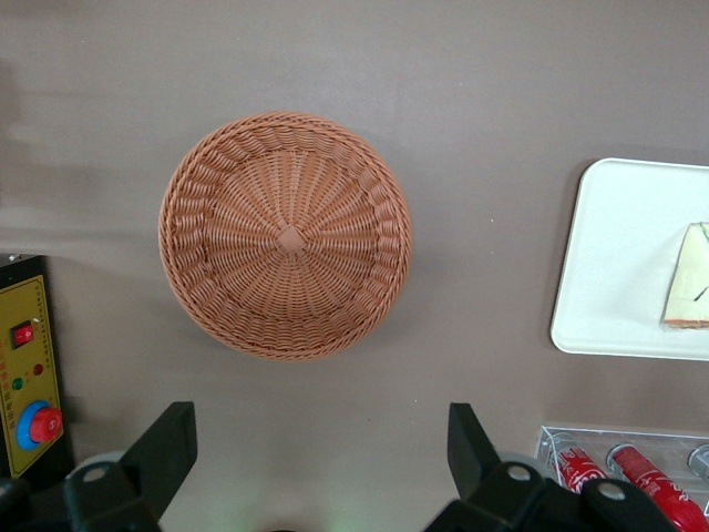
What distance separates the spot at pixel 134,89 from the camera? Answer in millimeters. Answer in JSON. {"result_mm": 505}
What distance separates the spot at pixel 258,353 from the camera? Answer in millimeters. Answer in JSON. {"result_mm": 527}
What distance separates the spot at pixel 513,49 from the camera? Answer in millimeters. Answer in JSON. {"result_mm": 510}
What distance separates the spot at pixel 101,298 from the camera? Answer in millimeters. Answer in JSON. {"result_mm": 566}
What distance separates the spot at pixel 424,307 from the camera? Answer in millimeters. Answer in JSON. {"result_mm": 586}
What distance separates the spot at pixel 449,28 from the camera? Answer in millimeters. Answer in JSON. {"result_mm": 501}
